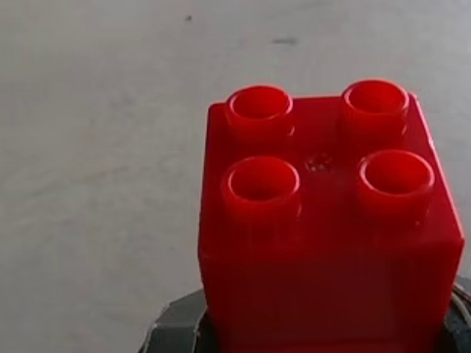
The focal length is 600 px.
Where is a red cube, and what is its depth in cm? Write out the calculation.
Location: (332, 240)
Opposite edges: (198, 252), (462, 238)
Apparent size = √((462 − 198)² + (252 − 238)²) = 264 px
Physical size ≈ 3.2 cm
Depth = focal length × physical size / apparent size = 600 × 3.2 / 264 = 7.3 cm
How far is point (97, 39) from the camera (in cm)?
26.4
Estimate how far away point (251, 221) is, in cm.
7.3
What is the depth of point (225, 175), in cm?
7.5
